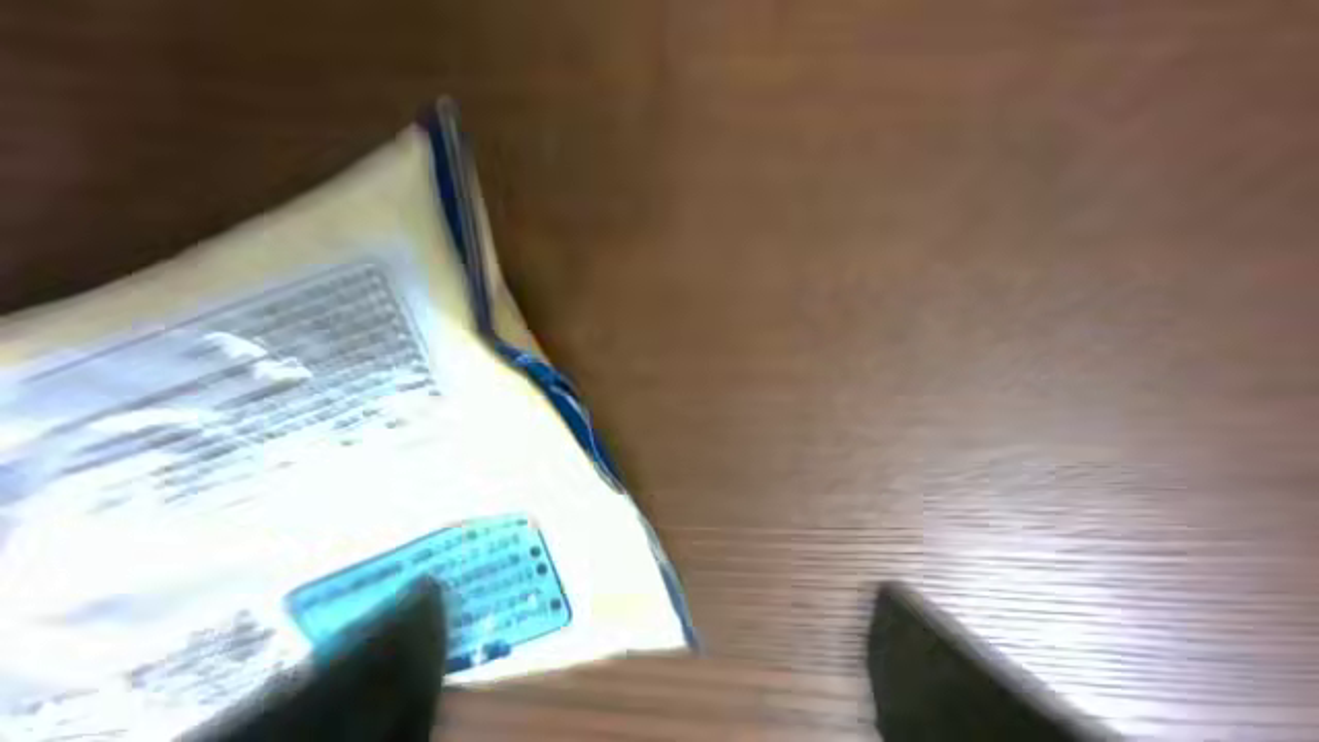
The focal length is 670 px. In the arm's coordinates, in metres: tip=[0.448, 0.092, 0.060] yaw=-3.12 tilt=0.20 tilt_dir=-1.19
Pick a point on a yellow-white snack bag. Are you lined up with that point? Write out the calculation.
Yellow-white snack bag: pixel (345, 330)
Where the gripper would land: (674, 453)
Gap right in the picture ~ -0.068 m
Gap up in the picture ~ 0.031 m
Picture right, in the arm's axes = (cos(yaw), sin(yaw)) = (cos(-3.12), sin(-3.12)) = (-1.000, -0.022)
Picture up, in the arm's axes = (-sin(yaw), cos(yaw)) = (0.022, -1.000)
Move = gap right * picture right + gap up * picture up = -0.068 * (-1.000, -0.022) + 0.031 * (0.022, -1.000) = (0.069, -0.030) m
New position = tip + move = (0.448, 0.092) + (0.069, -0.030) = (0.517, 0.062) m
Distance to move = sqrt(0.069**2 + (-0.030)**2) = 0.075 m
Lined up (within 0.02 m)? 0.075 >= 0.02, so no
